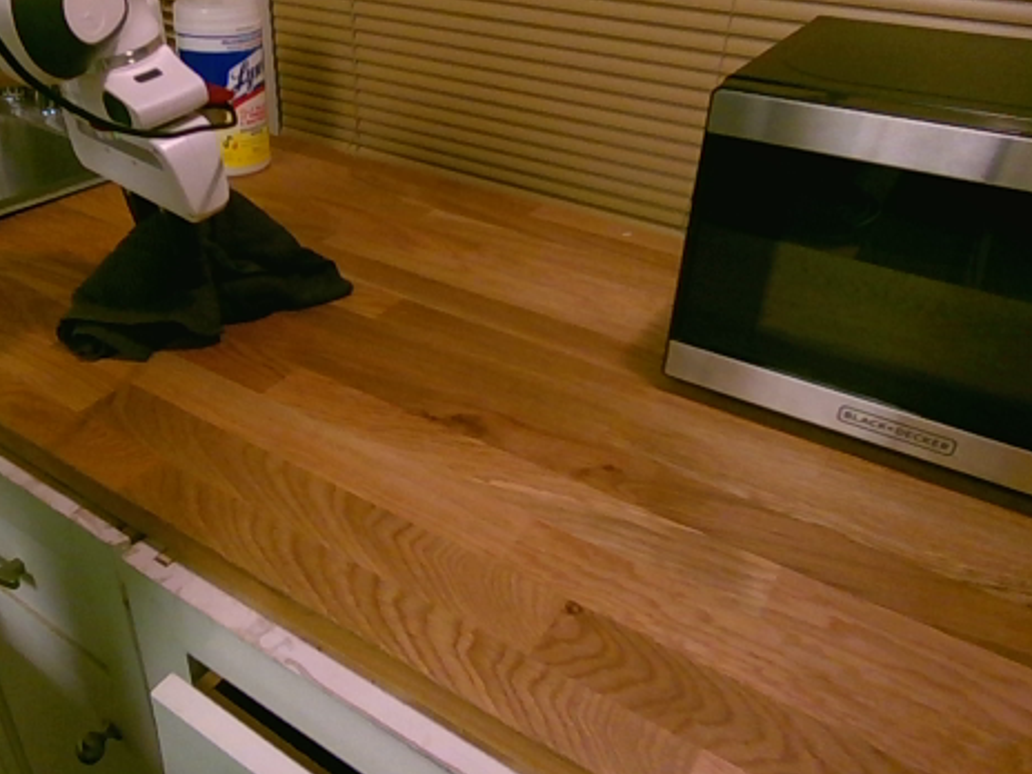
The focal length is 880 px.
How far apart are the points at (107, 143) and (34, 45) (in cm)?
18.6
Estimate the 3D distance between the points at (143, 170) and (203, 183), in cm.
6.5
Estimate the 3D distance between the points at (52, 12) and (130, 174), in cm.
19.7
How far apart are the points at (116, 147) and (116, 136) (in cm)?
1.0
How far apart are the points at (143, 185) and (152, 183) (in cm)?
2.0
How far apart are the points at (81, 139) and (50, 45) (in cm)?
22.8
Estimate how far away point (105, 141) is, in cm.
74.1
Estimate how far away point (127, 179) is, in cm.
74.3
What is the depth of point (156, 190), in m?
0.709
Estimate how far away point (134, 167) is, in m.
0.721
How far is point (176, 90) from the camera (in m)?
0.654
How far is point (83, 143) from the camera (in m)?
0.778
